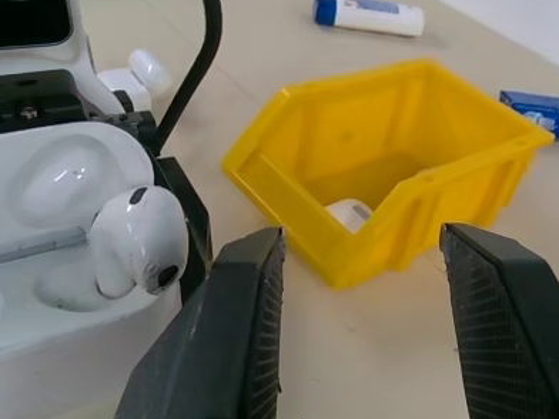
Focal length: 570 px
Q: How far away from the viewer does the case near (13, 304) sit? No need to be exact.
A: 10cm.
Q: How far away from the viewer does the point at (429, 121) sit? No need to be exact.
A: 44cm.
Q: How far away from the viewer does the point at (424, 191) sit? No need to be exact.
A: 30cm.
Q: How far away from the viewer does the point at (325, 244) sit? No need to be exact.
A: 32cm.
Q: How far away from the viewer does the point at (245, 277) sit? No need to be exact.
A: 7cm.
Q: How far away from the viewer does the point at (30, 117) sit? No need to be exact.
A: 13cm.
